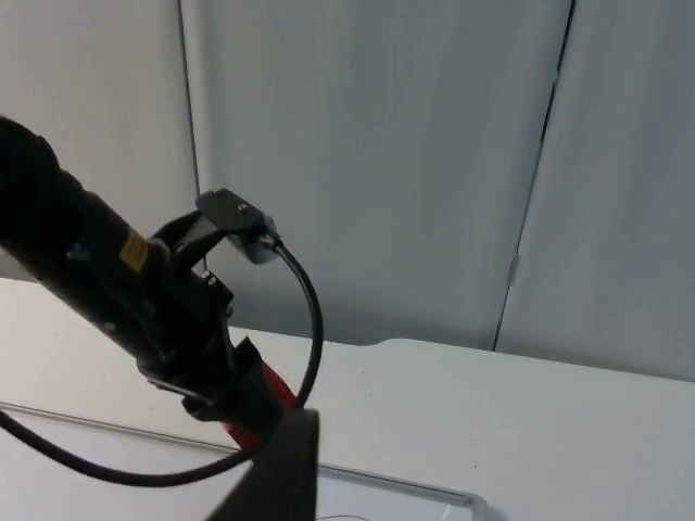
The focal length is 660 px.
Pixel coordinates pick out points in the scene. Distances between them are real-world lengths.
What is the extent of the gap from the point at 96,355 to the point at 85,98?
0.312 meters

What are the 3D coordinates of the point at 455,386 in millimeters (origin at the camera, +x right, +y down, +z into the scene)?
(132, 130, 799)

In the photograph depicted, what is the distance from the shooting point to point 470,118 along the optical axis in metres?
0.716

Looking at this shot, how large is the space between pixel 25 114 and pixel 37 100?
29mm

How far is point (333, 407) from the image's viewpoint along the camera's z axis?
758 mm

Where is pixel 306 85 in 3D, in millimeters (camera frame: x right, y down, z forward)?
(-44, -215, 734)

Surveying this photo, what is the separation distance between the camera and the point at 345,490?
0.655 metres

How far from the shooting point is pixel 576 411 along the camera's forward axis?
2.545 feet

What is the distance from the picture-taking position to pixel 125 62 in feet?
2.519

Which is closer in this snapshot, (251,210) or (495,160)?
(251,210)

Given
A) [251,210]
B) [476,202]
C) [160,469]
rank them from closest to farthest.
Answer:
[251,210] → [160,469] → [476,202]

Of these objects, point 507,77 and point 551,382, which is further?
point 551,382

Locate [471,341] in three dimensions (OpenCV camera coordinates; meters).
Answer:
(0.168, 0.082, 0.884)

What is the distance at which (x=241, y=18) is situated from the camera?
0.710 meters

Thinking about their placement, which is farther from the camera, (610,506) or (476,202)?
(476,202)

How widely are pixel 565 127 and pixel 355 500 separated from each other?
0.438 meters

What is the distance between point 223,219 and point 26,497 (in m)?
0.403

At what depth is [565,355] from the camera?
861 mm

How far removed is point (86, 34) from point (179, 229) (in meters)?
0.471

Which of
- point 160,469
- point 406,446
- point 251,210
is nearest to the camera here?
point 251,210

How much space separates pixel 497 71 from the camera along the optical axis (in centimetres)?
68.3

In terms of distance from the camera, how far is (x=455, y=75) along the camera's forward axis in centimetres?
69.4

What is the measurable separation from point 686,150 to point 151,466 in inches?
24.86
